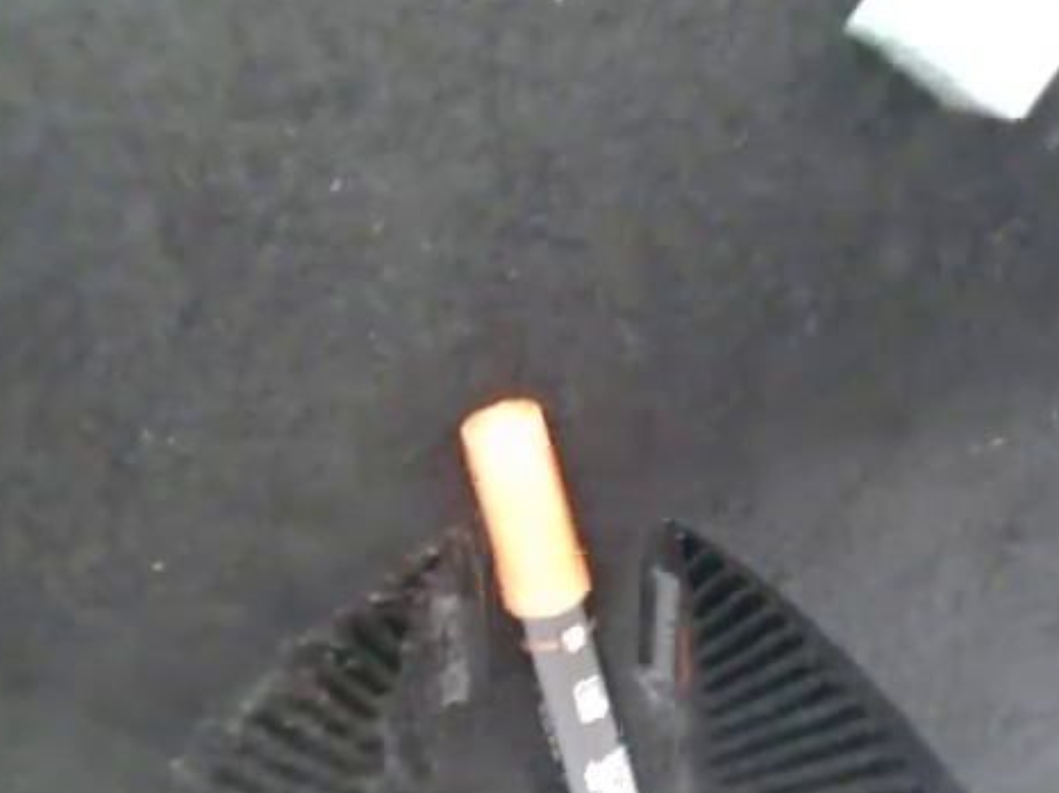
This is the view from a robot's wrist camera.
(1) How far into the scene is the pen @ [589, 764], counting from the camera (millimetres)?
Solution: 136 millimetres
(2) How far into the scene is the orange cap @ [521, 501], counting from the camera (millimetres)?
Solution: 125 millimetres
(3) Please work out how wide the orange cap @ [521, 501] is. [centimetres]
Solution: 1.1 centimetres
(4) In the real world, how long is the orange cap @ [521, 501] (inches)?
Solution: 1.1 inches
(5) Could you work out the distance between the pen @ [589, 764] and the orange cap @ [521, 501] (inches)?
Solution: 1.5 inches
